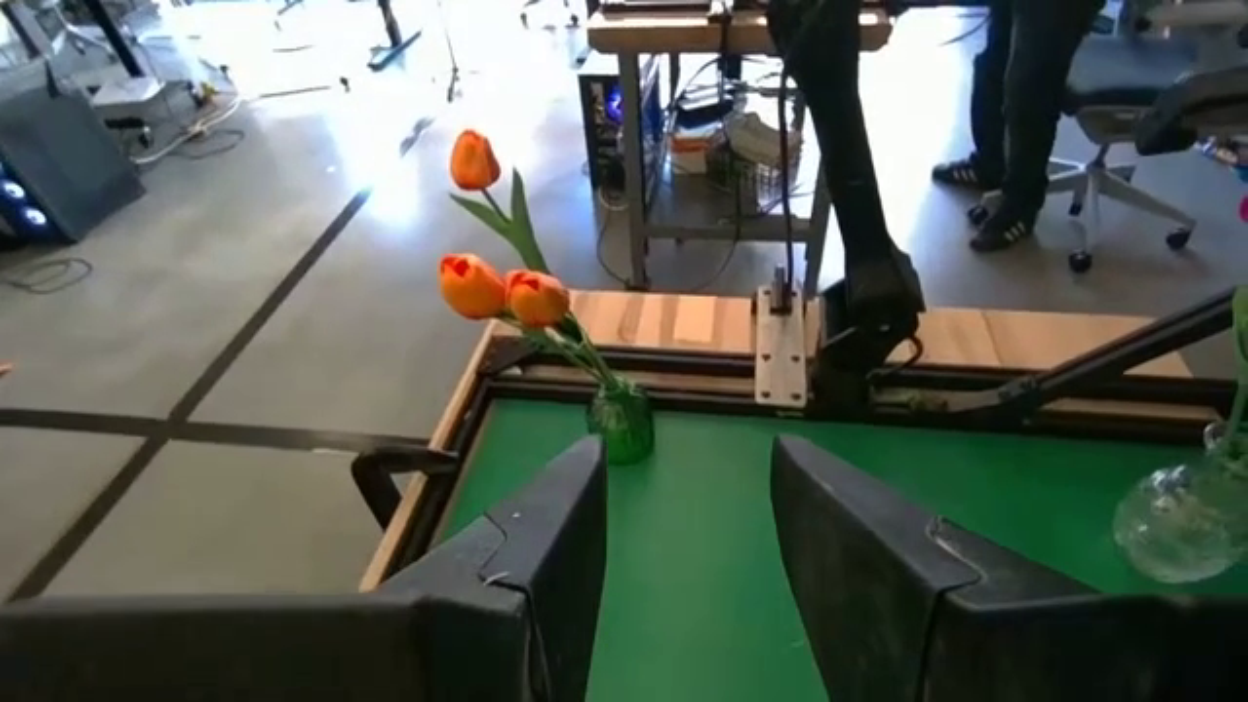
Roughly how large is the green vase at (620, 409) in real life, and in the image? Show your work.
Actual size ≈ 8.6 cm
Opposite edges: (620, 377), (620, 465)
Size in the image = 465 - 377 = 88 px
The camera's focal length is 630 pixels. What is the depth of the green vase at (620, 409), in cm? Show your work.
Distance = focal length * actual size / size in the image = 630 * 8.6 / 88 = 61.6 cm
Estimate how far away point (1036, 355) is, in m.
0.667
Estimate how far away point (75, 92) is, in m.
2.650
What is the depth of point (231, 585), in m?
1.459
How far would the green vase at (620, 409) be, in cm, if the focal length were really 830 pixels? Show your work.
Distance = focal length * actual size / size in the image = 830 * 8.6 / 88 = 81.1 cm
